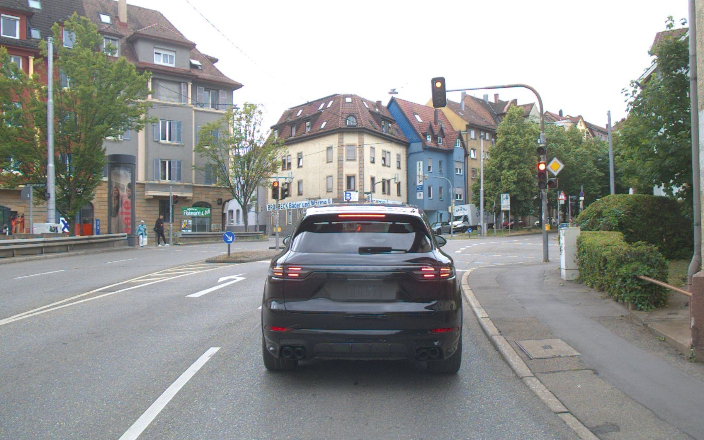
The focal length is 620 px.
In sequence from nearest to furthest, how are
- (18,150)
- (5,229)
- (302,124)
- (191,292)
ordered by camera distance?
(191,292) → (5,229) → (18,150) → (302,124)

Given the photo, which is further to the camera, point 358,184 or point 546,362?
point 358,184

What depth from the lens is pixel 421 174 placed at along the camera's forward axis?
63.7 m

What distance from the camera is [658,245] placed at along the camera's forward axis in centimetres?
914

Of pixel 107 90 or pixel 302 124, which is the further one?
pixel 302 124

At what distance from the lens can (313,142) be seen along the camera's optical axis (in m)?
72.9

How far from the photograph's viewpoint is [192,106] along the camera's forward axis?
54954mm

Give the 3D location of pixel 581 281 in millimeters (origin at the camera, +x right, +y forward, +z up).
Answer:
(4566, 12374, -1155)

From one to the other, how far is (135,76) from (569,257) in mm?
22520

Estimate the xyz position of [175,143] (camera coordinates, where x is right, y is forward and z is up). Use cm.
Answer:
(-1525, 5393, 632)

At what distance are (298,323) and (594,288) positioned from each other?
7571mm

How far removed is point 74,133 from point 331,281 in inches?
1110

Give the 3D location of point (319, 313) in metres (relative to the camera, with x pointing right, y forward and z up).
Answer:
(-0.29, 5.63, -0.80)

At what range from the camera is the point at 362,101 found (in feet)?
244

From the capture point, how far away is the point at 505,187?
208 feet

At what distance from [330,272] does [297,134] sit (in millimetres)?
70814

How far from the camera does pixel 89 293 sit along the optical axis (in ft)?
40.4

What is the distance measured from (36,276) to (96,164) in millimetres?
14436

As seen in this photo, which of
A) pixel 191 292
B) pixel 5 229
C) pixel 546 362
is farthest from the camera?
pixel 5 229

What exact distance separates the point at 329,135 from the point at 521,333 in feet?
210

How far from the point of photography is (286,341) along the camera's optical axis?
18.4 feet

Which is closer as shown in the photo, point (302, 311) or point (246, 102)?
point (302, 311)

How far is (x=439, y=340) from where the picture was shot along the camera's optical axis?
554 cm
